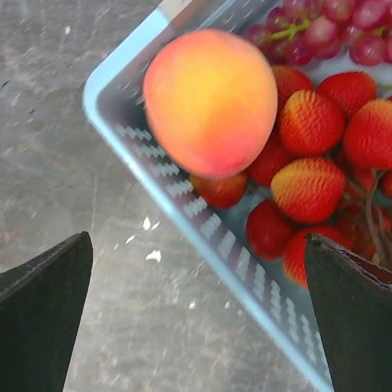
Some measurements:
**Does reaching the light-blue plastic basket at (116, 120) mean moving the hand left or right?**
left

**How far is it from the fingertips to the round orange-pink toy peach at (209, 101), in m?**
0.075 metres

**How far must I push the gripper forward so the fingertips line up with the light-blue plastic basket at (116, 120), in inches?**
3.5 inches

